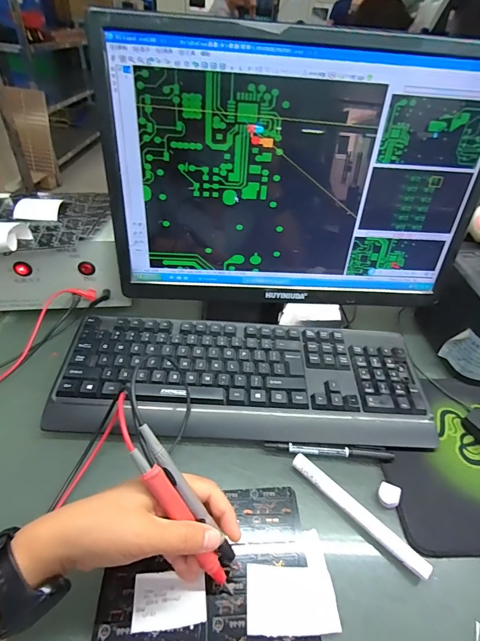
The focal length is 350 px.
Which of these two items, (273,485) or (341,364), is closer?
(273,485)

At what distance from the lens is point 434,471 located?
38.3 centimetres

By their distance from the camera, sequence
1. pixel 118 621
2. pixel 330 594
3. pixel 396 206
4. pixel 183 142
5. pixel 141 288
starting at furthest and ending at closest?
pixel 141 288 → pixel 396 206 → pixel 183 142 → pixel 330 594 → pixel 118 621

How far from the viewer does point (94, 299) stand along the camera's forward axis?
0.52 metres

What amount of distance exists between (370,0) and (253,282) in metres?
1.22

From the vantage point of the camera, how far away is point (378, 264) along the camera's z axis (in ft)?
1.53

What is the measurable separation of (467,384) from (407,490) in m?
0.21

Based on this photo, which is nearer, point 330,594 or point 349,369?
point 330,594

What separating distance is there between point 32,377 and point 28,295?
0.377 ft

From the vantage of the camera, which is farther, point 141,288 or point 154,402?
point 141,288

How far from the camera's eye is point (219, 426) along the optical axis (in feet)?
1.29

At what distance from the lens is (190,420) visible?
0.39m

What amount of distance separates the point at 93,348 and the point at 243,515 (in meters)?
0.26

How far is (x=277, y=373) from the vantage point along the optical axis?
1.397ft

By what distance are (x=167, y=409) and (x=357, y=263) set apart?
30.2 cm

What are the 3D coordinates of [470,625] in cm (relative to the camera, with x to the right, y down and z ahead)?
(18.8, 24.9, 28.6)

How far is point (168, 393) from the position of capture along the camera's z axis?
0.40 meters

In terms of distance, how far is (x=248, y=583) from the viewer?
0.29 m

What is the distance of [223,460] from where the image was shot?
1.233ft

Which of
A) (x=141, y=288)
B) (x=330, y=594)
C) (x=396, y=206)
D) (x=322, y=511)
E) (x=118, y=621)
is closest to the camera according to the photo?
(x=118, y=621)

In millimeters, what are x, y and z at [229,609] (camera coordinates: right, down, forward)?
(-8, 228, 276)

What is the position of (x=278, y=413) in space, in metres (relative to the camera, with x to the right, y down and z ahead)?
(0.044, 0.105, 0.399)

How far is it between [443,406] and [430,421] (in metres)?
0.06
